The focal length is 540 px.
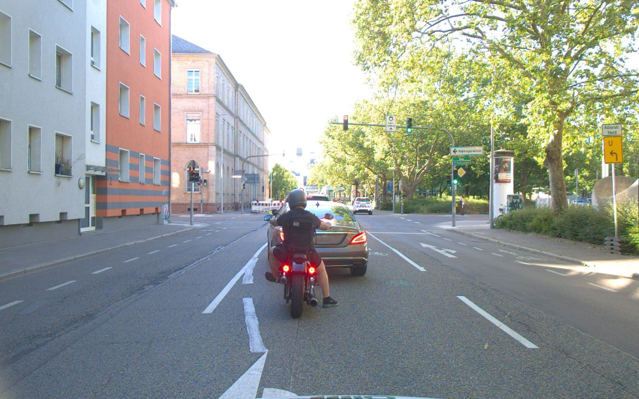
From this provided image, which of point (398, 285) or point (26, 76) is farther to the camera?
point (26, 76)

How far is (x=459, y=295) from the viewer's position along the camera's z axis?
340 inches

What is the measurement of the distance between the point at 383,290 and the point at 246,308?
8.42 feet

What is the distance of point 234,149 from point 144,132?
3369cm

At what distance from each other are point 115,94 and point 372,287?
17.4 m

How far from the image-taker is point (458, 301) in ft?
26.7

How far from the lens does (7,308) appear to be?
7848mm

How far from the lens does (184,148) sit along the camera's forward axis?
48124 mm

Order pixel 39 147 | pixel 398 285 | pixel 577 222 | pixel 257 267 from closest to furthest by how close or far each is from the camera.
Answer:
pixel 398 285, pixel 257 267, pixel 39 147, pixel 577 222

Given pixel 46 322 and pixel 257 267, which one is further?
pixel 257 267

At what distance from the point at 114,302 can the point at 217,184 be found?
141 ft

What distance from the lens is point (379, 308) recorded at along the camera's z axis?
7.53 meters

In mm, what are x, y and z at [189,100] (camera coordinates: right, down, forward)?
(-12125, -8218, 48157)

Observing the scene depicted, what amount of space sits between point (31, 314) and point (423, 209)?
48.2 metres

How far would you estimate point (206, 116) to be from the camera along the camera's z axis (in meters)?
48.1

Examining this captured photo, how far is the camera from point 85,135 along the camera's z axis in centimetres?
1963

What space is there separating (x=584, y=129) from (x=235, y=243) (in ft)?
47.8

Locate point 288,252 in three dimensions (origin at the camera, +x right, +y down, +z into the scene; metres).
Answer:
(-0.49, 0.72, 7.19)

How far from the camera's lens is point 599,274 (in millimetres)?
11604

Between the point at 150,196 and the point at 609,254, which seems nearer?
the point at 609,254

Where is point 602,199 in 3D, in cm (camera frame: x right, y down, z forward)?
(926, 9, 1791)

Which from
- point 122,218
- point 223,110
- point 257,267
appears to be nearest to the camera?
point 257,267

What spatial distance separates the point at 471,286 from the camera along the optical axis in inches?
374
